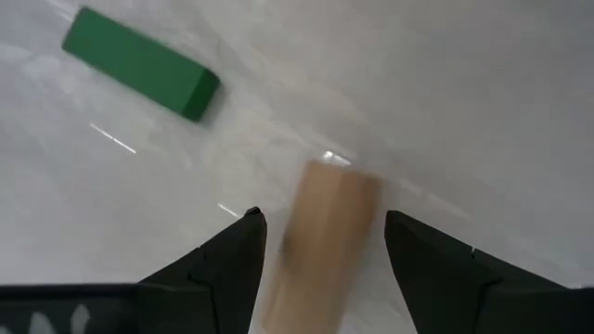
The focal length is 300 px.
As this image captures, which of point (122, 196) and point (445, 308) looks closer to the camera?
point (445, 308)

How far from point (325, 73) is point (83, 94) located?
135 mm

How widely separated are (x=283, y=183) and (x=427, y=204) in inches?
2.67

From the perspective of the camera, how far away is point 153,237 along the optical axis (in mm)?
155

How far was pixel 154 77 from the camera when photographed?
0.461ft

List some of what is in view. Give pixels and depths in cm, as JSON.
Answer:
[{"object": "tan cylinder", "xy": [320, 242], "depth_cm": 11.9}, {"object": "green bar", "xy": [142, 63], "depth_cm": 14.2}]

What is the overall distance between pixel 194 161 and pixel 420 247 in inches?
4.61

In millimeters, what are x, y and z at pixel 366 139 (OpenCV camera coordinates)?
(32, -14, 144)

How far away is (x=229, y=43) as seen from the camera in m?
0.16

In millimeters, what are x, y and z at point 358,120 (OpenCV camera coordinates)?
(28, -24, 145)

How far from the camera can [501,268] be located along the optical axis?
64mm

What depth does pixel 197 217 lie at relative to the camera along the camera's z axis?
0.15m

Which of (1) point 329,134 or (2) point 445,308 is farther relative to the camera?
(1) point 329,134

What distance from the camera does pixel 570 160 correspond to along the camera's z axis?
13.0 cm

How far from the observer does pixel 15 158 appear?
169mm

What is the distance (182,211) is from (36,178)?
0.09 metres

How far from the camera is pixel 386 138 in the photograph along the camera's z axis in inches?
5.62

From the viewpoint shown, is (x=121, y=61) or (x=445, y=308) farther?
(x=121, y=61)
